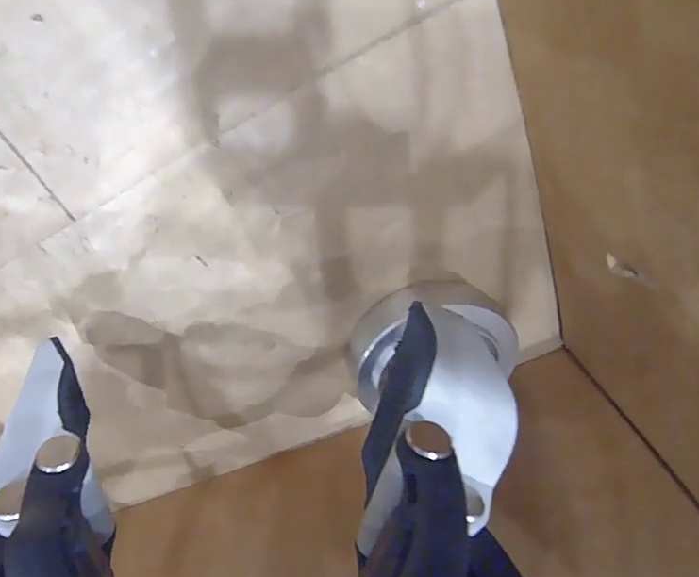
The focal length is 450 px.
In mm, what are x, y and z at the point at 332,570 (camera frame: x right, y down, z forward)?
(-5, 85, 133)

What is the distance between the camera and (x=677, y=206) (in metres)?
0.085

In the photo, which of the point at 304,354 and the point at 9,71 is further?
the point at 304,354

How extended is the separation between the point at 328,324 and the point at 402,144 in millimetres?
58

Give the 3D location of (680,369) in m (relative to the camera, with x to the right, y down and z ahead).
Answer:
(0.068, 0.017, 0.105)

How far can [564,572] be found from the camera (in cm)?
11.4

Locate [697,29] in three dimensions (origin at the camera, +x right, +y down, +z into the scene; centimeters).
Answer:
(4.4, -3.3, 6.4)

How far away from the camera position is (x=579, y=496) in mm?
127

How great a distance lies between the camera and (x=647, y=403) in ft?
0.416

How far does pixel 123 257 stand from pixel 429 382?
0.285ft

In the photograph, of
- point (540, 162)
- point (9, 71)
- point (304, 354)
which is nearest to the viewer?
point (9, 71)

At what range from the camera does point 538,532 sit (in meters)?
0.123

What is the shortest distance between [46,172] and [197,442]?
0.110m

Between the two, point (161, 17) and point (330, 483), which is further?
point (330, 483)

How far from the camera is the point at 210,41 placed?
98 mm

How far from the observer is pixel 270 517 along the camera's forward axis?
0.506ft

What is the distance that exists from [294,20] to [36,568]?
0.113m

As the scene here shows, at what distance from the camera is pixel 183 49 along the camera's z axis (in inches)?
3.84

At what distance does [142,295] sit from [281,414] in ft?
0.222

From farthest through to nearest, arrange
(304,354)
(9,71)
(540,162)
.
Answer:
(304,354) → (540,162) → (9,71)

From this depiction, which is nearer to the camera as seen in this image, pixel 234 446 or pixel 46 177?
pixel 46 177

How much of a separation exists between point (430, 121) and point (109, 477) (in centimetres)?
17.2

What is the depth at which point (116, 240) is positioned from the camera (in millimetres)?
117
